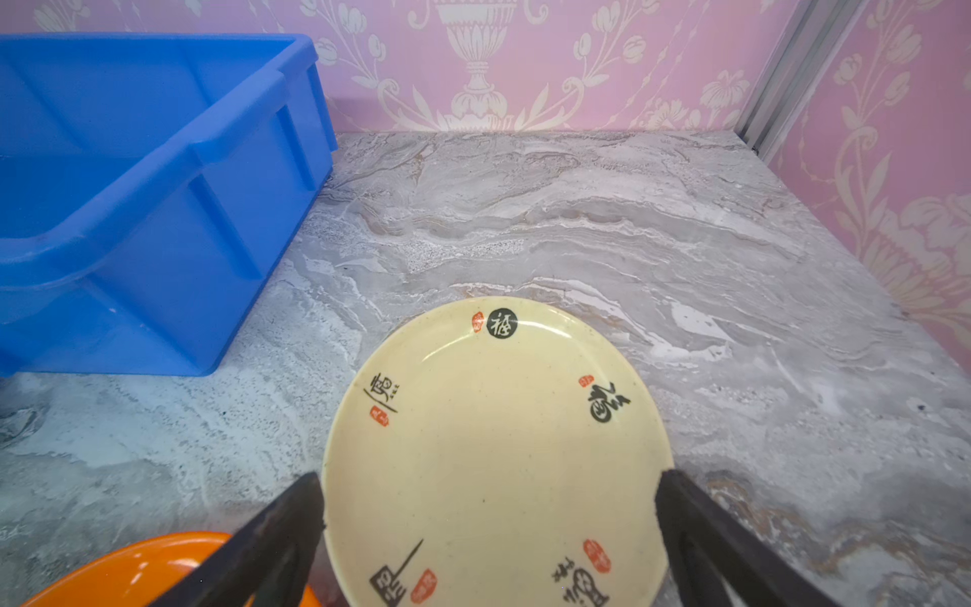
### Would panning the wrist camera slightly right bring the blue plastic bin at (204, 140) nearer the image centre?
no

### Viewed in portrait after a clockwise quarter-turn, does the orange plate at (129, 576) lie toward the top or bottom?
top

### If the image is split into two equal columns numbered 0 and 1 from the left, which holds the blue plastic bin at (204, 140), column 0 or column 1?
column 0

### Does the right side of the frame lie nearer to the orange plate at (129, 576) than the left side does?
no

